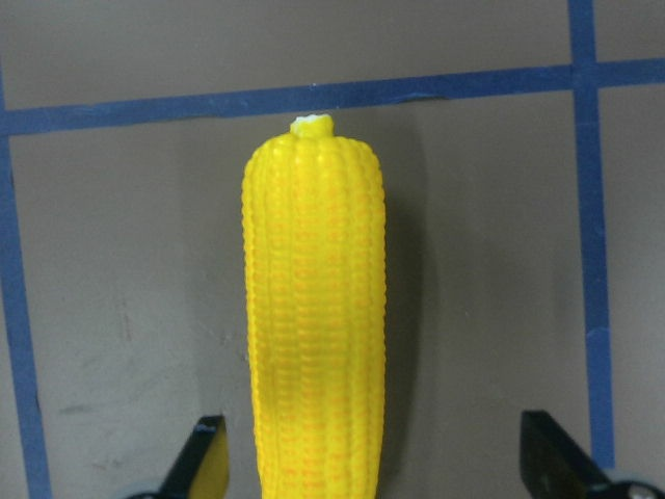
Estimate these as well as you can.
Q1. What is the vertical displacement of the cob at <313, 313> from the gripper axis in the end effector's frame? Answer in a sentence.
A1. In the gripper's frame, the cob at <313, 313>'s up/down displacement from the approach line is 3.9 cm up.

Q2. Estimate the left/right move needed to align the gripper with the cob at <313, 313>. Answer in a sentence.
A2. For the fingers to line up with the cob at <313, 313>, the hand should shift 1.9 cm to the left.

